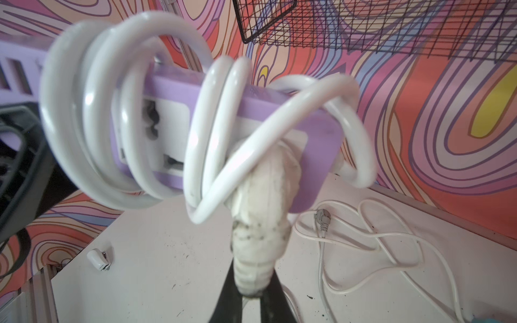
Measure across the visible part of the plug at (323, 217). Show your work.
Real size ≈ 4.7 cm
Edge pixels: (319, 209), (328, 227)
Apparent size = √((328 − 319)² + (227 − 209)²) = 20 px
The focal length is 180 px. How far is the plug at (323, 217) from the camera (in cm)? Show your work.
Depth = focal length × real size / apparent size = 180 × 4.7 / 20 = 42.3 cm
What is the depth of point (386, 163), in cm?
45.4
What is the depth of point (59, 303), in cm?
46.4
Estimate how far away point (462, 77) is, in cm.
28.4
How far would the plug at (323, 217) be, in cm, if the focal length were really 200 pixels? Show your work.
Depth = focal length × real size / apparent size = 200 × 4.7 / 20 = 47.0 cm
